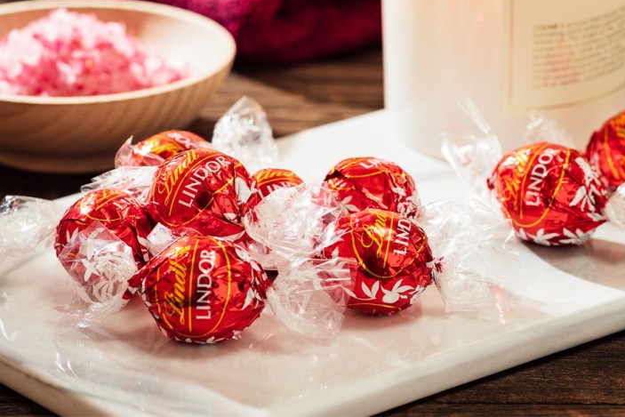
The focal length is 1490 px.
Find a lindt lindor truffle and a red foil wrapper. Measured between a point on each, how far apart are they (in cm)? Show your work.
Lindt lindor truffle: at (563, 188), depth ≈ 36.7 cm
Red foil wrapper: at (203, 289), depth ≈ 32.6 cm
Difference across the image ≈ 8.6 cm
Depth difference = 36.7 - 32.6 = 4.1 cm
Total distance = √(difference across the image² + depth difference²) = √(8.6² + 4.1²) = 9.5 cm
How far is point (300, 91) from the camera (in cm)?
52.8
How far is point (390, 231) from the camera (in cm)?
34.2
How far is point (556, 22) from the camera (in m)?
0.413
